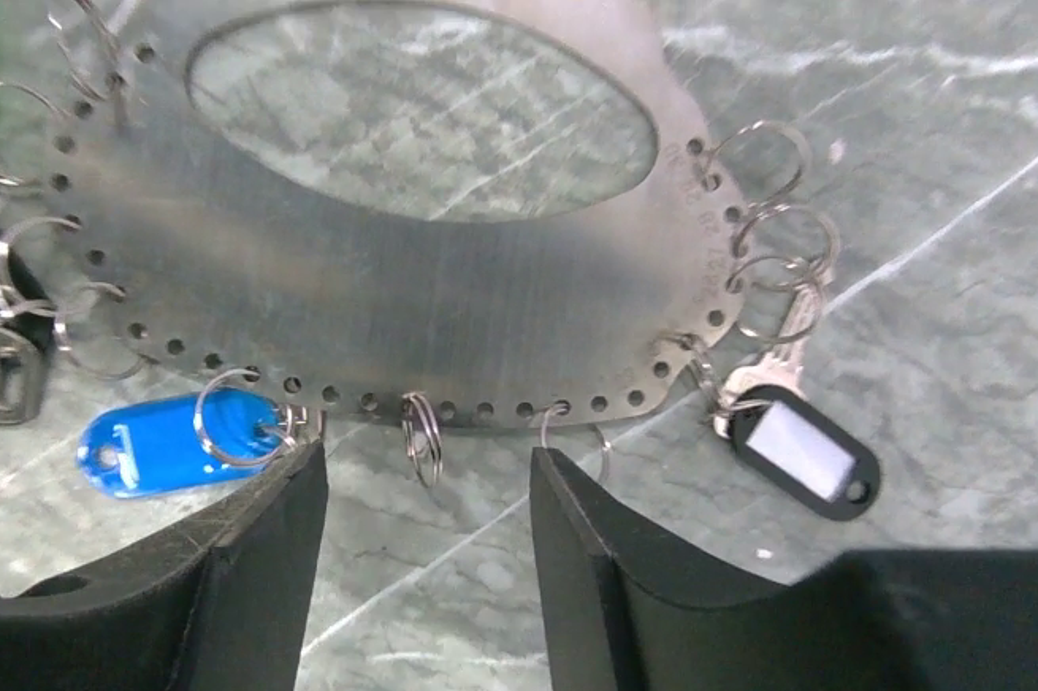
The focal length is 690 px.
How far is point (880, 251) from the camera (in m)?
0.180
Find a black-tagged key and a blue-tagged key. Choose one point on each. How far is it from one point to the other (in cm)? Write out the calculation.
Black-tagged key: pixel (791, 442), depth ≈ 18.0 cm
Blue-tagged key: pixel (143, 458), depth ≈ 16.7 cm
Offset in the image plane ≈ 16.4 cm
Depth offset = 18.0 - 16.7 = 1.3 cm
Total distance = √(offset in the image plane² + depth offset²) = √(16.4² + 1.3²) = 16.5 cm
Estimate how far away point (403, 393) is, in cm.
17.4
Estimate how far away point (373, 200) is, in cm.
16.9
